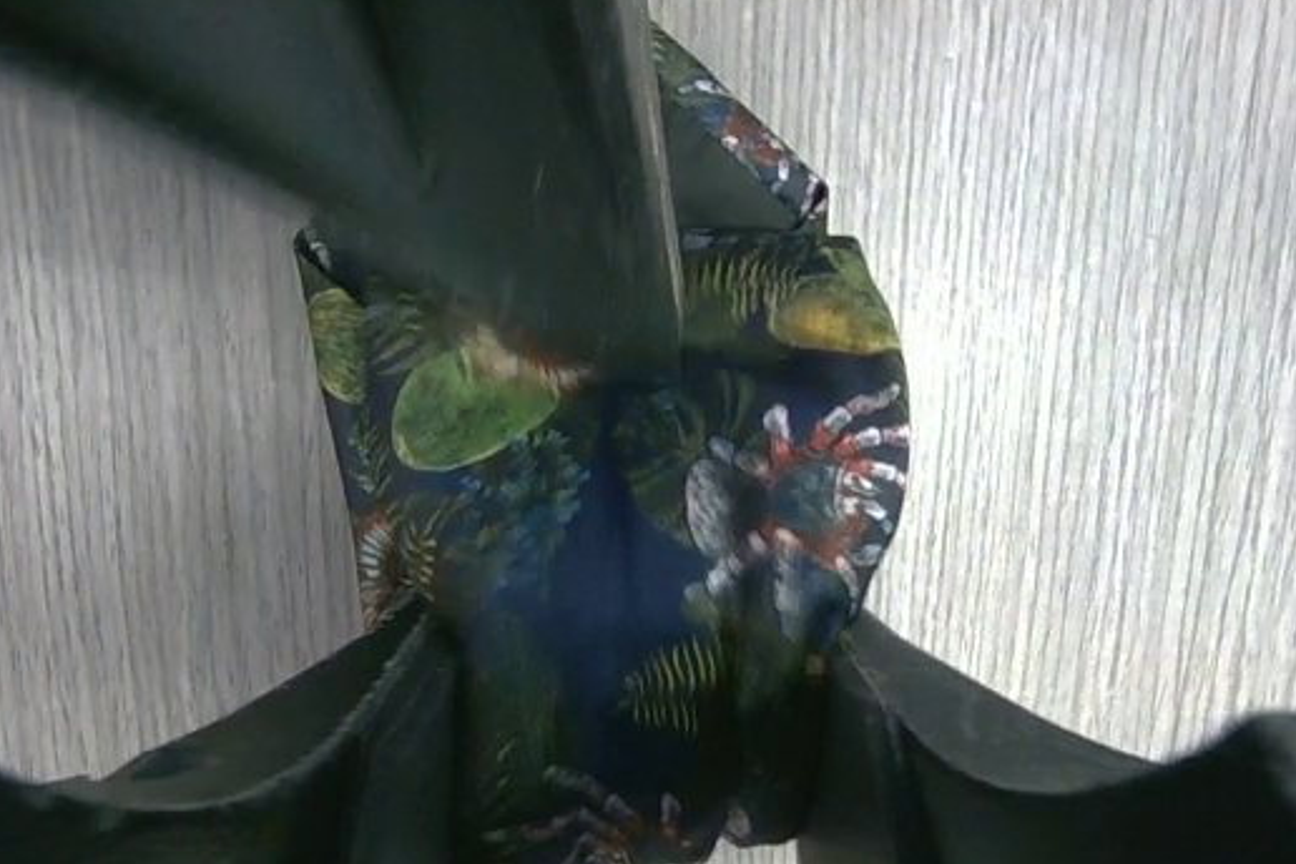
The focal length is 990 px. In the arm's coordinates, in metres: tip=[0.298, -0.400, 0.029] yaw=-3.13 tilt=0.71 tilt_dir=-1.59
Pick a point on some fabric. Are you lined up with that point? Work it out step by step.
Fabric: at (649, 556)
Spot straight below the gripper: (638, 575)
Error right in the image ≈ 0.000 m
Error up in the image ≈ 0.012 m
Image right, in the arm's axes = (cos(yaw), sin(yaw)) = (cos(-3.13), sin(-3.13)) = (-1.000, -0.012)
Image up, in the arm's axes = (-sin(yaw), cos(yaw)) = (0.012, -1.000)
Move = error right · image right + error up · image up = 0.000 · (-1.000, -0.012) + 0.012 · (0.012, -1.000) = (0.000, -0.012) m
Target = tip + move = (0.298, -0.400) + (0.000, -0.012) = (0.298, -0.412) m
Length of the move = √(0.000² + (-0.012)²) = 0.012 m
Lined up (within 0.02 m)? 0.012 < 0.02, so yes
